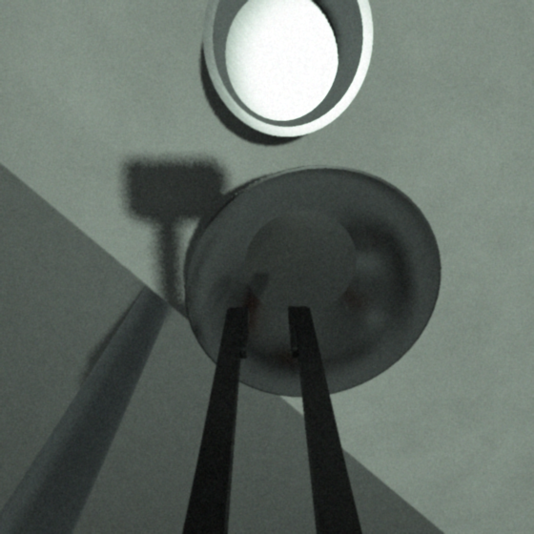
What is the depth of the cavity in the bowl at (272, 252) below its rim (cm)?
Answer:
4.5
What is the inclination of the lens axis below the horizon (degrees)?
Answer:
67
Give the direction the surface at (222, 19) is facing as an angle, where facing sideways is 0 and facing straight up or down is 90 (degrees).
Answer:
8
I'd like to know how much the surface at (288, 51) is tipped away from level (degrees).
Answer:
0
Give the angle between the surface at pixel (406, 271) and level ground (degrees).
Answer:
58
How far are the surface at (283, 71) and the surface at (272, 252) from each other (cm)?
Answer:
9.9
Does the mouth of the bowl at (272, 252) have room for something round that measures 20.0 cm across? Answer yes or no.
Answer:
no
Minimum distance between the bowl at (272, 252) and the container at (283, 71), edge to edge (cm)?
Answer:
1.5
